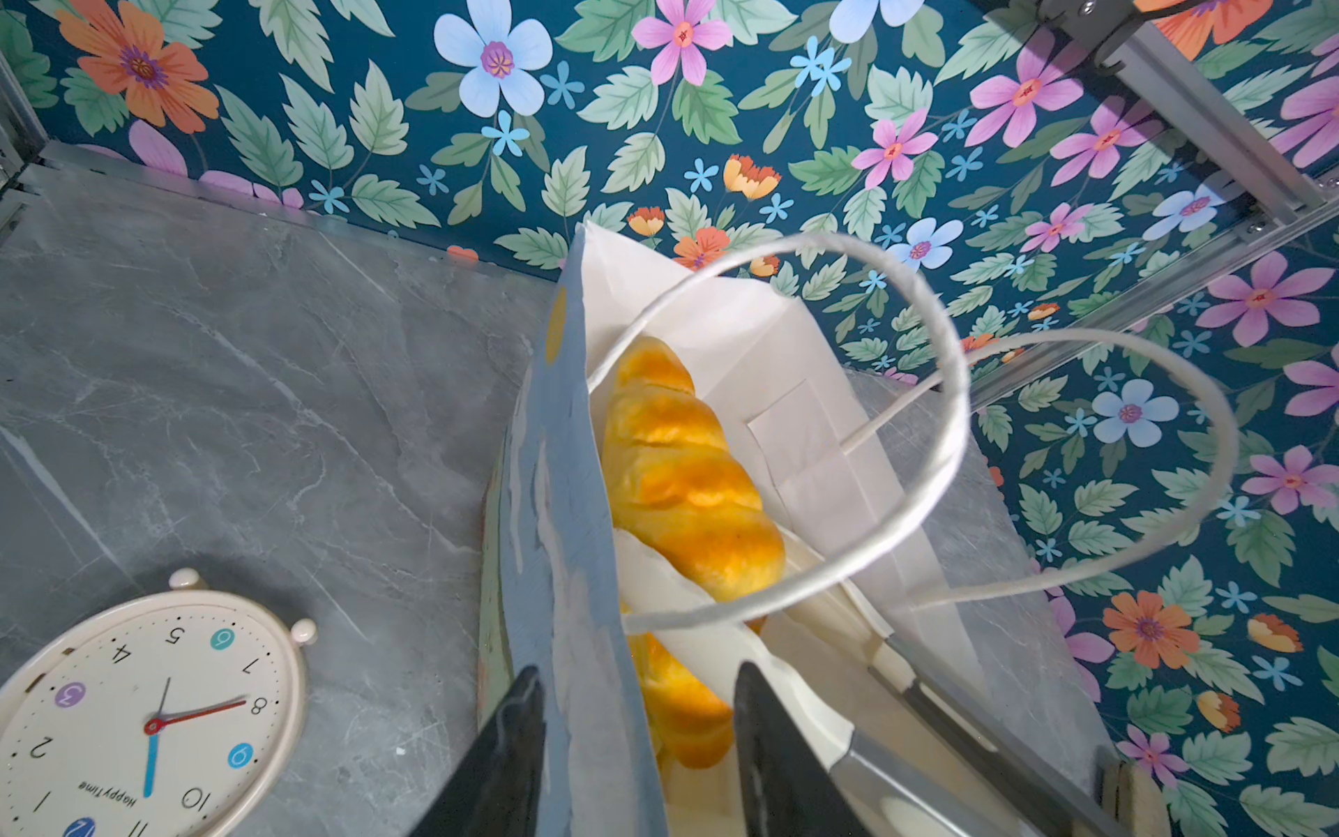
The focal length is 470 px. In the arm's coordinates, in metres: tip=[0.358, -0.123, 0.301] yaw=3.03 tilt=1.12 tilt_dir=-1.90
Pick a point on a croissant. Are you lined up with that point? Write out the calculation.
Croissant: at (685, 501)
Spot straight below the gripper: (585, 711)
Error right in the picture ≈ 0.032 m
Error up in the picture ≈ 0.060 m
Picture right, in the arm's axes = (cos(yaw), sin(yaw)) = (cos(3.03), sin(3.03)) = (-0.994, 0.111)
Picture up, in the arm's axes = (-sin(yaw), cos(yaw)) = (-0.111, -0.994)
Move = error right × picture right + error up × picture up = 0.032 × (-0.994, 0.111) + 0.060 × (-0.111, -0.994) = (-0.038, -0.056) m
New position = tip + move = (0.358, -0.123) + (-0.038, -0.056) = (0.320, -0.179) m
Distance to move = √((-0.038)² + (-0.056)²) = 0.068 m
Lined up (within 0.02 m)? 0.068 ≥ 0.02, so no
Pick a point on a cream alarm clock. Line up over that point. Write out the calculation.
Cream alarm clock: at (150, 716)
Spot straight below the gripper: (585, 711)
Error right in the picture ≈ -0.155 m
Error up in the picture ≈ 0.012 m
Picture right, in the arm's axes = (cos(yaw), sin(yaw)) = (cos(3.03), sin(3.03)) = (-0.994, 0.111)
Picture up, in the arm's axes = (-sin(yaw), cos(yaw)) = (-0.111, -0.994)
Move = error right × picture right + error up × picture up = -0.155 × (-0.994, 0.111) + 0.012 × (-0.111, -0.994) = (0.153, -0.029) m
New position = tip + move = (0.358, -0.123) + (0.153, -0.029) = (0.511, -0.152) m
Distance to move = √(0.153² + (-0.029)²) = 0.156 m
Already lined up (within 0.02 m)? 0.156 ≥ 0.02, so no
